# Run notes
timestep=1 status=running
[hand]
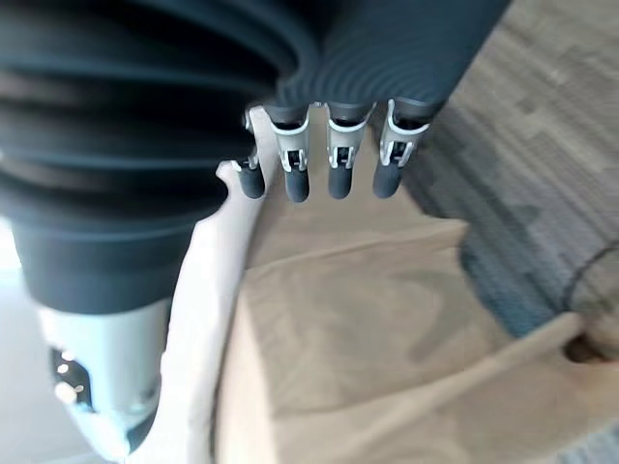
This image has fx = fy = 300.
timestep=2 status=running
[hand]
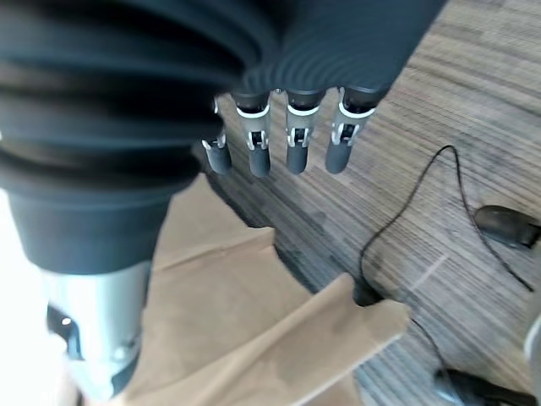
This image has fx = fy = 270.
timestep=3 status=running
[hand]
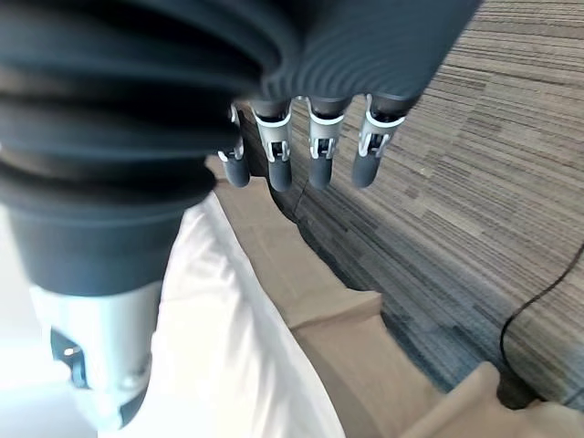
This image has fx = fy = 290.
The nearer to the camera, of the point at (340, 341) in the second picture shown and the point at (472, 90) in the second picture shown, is the point at (340, 341) in the second picture shown.
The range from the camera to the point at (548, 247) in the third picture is 20.4 inches.
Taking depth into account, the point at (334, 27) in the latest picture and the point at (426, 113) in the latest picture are 31.4 inches apart.
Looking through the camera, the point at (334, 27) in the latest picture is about 2.4 inches away.
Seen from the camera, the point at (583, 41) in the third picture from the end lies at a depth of 20.7 inches.
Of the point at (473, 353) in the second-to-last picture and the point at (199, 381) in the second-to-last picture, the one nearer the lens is the point at (199, 381) in the second-to-last picture.
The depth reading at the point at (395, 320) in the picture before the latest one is 22.1 inches.
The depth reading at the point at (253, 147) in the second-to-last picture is 6.7 inches.
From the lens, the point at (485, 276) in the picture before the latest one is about 21.1 inches away.
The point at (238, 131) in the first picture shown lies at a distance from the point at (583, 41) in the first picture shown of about 30.5 inches.
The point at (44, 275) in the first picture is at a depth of 2.4 inches.
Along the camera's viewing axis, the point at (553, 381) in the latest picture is 19.7 inches out.
